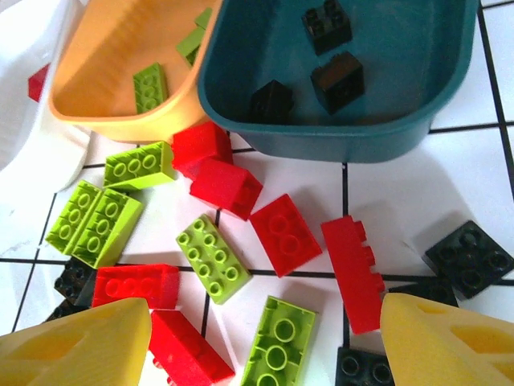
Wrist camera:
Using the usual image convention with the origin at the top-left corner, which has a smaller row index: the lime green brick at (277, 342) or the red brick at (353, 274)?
the red brick
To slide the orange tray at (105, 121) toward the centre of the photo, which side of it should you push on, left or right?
left
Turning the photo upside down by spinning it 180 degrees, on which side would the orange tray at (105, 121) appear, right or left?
right
